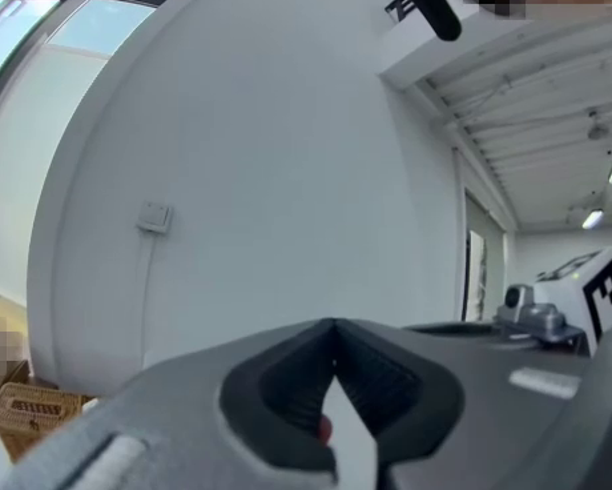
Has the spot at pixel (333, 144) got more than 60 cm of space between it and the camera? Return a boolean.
true
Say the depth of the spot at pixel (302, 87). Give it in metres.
0.721 m
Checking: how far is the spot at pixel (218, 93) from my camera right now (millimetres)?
566 mm
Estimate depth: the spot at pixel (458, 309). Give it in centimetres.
142.8 cm
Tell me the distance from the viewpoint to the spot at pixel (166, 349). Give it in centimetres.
52.0 cm
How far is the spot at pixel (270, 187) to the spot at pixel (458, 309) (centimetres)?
178.5 cm
